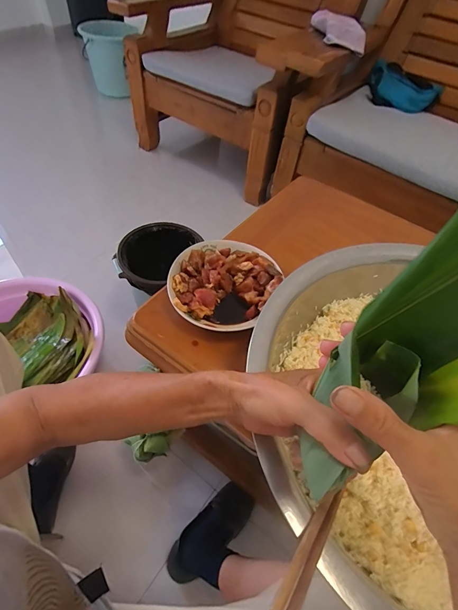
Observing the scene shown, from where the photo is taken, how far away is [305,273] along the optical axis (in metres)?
0.410

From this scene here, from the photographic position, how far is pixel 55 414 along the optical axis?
271 millimetres

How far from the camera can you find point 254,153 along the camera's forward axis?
1.219 metres

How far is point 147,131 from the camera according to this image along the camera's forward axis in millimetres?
1503

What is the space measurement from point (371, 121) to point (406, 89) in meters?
0.180

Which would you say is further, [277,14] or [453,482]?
[277,14]

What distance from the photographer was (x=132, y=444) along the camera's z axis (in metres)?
0.611

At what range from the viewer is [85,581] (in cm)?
33.1

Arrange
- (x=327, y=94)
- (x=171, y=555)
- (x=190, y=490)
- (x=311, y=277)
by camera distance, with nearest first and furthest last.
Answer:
(x=311, y=277) → (x=171, y=555) → (x=190, y=490) → (x=327, y=94)

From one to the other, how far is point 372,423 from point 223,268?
14.37 inches

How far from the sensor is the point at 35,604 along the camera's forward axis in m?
0.230

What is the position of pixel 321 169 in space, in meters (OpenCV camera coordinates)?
(0.331, -0.486, 1.144)

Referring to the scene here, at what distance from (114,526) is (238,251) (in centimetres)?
68.6

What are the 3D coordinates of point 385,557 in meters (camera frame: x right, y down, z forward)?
(0.138, 0.223, 0.282)

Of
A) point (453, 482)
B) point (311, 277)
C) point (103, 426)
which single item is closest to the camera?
point (453, 482)

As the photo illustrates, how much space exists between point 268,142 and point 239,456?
1.049 meters

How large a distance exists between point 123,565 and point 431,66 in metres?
1.796

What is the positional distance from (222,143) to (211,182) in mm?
484

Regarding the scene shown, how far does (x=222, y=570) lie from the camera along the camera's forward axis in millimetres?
532

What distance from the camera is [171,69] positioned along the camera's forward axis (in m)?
1.373

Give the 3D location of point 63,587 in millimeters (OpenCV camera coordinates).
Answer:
(-139, 238, 269)

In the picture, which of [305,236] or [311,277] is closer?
[311,277]

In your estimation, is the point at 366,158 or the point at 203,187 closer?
the point at 366,158
